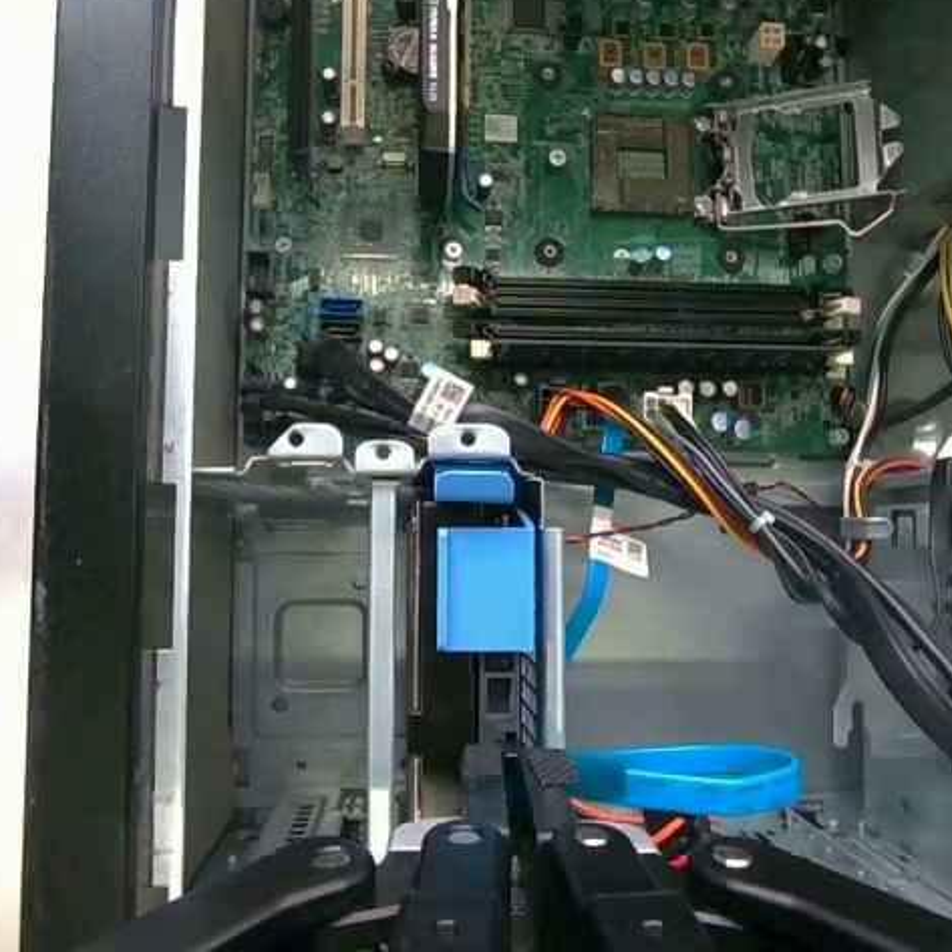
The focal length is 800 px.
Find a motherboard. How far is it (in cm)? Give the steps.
Location: (490, 162)
Edges: (248, 221), (830, 221)
Size in the image = 830 - 248 = 582 px
Physical size ≈ 23.3 cm
Distance from the camera = focal length · physical size / size in the image = 800 · 23.3 / 582 = 32.0 cm
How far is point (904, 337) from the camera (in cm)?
33.5
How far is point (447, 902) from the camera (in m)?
0.094
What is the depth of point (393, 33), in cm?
31.5
